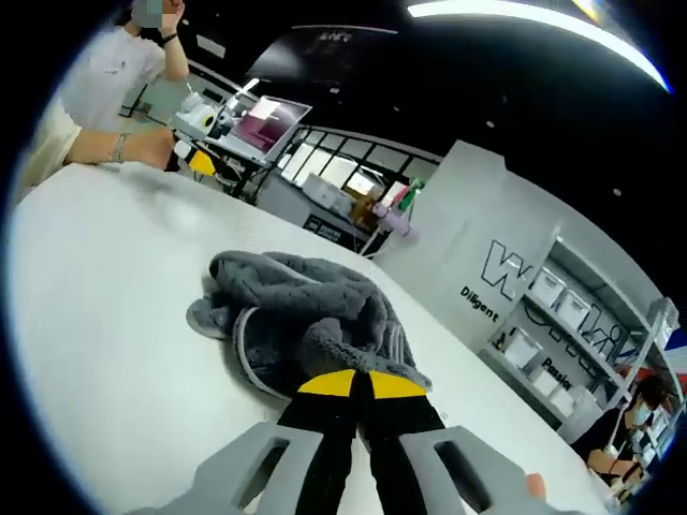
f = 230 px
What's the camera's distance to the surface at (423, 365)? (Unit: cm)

39.9

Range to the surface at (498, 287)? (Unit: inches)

83.4

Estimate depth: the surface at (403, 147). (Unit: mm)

3903

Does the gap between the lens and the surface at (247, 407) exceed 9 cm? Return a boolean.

true

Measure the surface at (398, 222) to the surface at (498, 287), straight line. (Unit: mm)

1309

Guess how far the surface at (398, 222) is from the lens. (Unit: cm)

231.3

